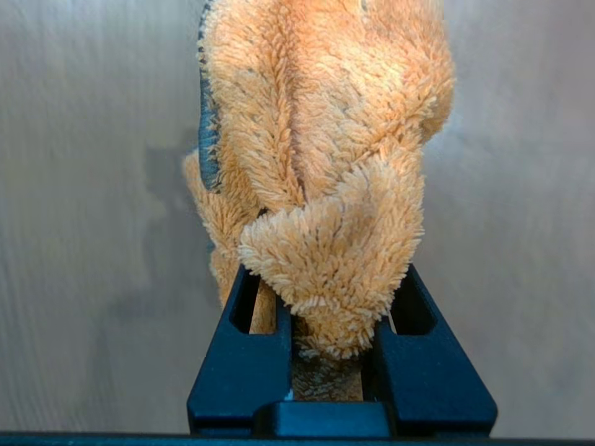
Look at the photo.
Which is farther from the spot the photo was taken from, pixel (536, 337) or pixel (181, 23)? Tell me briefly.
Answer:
Farther: pixel (536, 337)
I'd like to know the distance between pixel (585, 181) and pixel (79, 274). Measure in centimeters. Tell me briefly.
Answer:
Around 25.3 centimeters, point to point.
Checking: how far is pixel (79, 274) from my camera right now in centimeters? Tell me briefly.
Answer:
It's roughly 20.3 centimeters from the lens.
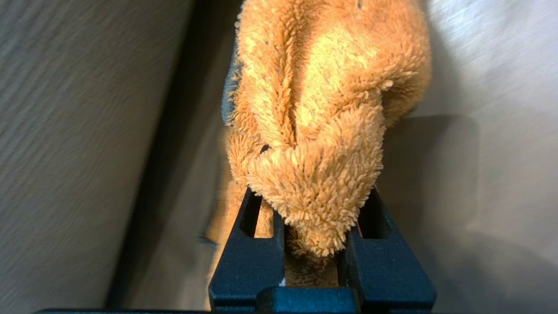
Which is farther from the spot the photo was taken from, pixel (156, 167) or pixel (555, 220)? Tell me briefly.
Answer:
Farther: pixel (156, 167)
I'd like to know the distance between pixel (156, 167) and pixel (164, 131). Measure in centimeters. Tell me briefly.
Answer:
Around 2.8 centimeters, point to point.
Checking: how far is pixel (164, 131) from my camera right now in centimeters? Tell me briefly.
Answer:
It's roughly 19.7 centimeters from the lens.
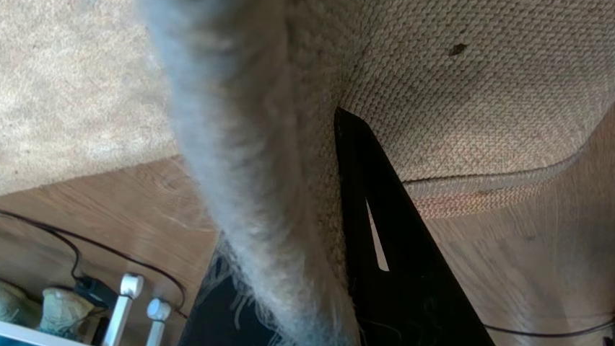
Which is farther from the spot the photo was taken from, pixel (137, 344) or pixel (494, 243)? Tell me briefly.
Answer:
Farther: pixel (137, 344)
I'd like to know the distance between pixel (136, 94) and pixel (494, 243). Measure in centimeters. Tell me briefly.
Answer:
Around 40.7 centimeters, point to point.
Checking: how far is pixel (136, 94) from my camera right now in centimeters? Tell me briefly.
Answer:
It's roughly 40.3 centimeters from the lens.
